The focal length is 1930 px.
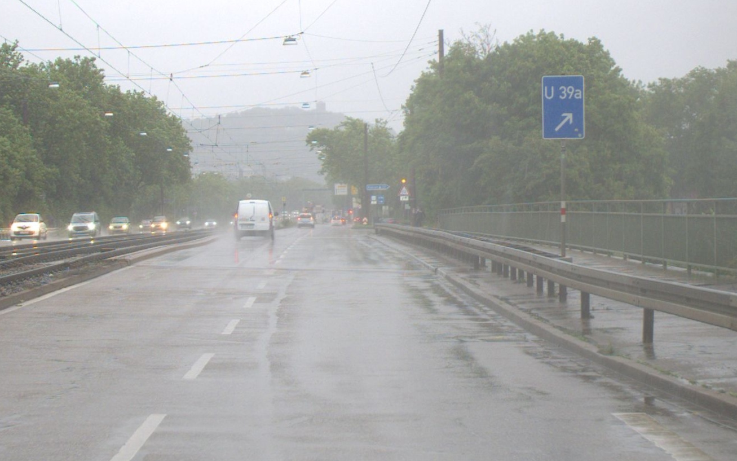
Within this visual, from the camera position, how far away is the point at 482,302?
2771cm

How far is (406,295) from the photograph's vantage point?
27792 mm

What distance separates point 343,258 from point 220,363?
9.60 metres

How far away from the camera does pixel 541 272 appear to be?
33173mm

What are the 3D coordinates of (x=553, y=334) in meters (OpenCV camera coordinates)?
(2.65, 1.47, 27.71)

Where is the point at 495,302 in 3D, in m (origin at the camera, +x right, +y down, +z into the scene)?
(1.82, 1.03, 27.73)

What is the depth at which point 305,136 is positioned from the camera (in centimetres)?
2775

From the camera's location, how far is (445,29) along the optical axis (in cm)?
2768

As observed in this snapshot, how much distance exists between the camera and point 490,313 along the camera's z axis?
1094 inches

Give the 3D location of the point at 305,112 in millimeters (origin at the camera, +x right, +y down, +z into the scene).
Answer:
(-896, -1693, 27748)

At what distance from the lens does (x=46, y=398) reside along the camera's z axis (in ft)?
50.1

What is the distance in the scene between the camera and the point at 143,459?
11.5 m

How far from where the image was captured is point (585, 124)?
90.6 feet

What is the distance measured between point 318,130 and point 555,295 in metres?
4.13
